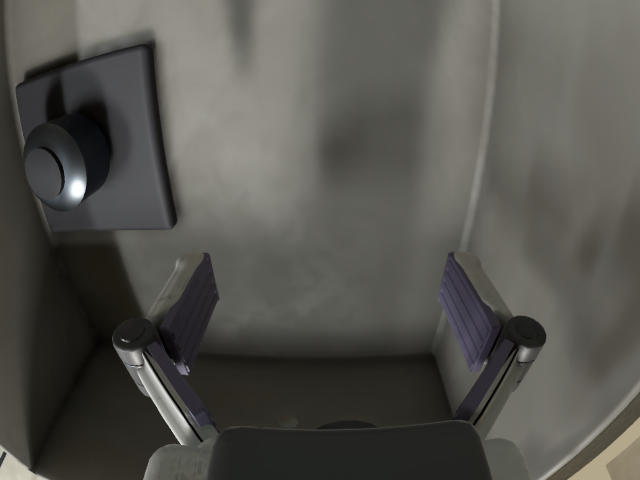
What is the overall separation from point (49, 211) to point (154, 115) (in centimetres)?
13.4

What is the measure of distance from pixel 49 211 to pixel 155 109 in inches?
5.35

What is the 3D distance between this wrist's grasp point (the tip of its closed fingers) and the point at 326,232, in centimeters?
10.3

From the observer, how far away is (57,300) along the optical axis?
24.4 cm

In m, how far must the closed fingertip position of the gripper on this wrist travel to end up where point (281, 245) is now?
0.111

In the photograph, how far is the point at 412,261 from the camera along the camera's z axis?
0.249 meters

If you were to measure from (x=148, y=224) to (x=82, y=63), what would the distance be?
0.409 ft

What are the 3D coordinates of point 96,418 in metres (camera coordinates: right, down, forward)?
(-0.204, 0.163, 0.224)

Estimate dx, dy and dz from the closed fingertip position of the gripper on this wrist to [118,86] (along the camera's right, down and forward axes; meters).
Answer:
(-0.131, -0.111, 0.031)

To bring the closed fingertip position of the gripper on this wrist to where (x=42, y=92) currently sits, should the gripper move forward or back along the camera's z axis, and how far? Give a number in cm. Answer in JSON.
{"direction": "forward", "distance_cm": 2.6}

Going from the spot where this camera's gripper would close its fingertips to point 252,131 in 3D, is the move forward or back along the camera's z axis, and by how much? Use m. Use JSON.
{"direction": "forward", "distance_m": 0.064}

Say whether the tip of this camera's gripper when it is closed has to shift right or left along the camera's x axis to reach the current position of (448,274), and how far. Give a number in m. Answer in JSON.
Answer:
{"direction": "right", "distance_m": 0.048}

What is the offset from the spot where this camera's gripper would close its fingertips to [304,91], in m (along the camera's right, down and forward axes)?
(-0.013, -0.105, 0.051)

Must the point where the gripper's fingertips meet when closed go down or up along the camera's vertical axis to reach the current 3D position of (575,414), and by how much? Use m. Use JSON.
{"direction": "down", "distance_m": 0.063}

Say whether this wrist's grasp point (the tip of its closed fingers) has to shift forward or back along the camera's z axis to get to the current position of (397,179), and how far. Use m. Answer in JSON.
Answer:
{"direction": "forward", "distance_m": 0.080}

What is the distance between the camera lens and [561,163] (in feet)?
0.408

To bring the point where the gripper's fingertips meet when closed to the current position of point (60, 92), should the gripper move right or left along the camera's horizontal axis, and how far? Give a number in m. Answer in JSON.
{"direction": "left", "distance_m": 0.183}

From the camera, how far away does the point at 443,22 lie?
0.162 meters

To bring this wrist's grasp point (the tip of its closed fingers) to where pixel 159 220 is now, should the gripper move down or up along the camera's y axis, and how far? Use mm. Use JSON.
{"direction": "up", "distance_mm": 29}

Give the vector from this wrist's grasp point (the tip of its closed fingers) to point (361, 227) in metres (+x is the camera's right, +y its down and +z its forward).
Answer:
(0.026, -0.024, 0.099)
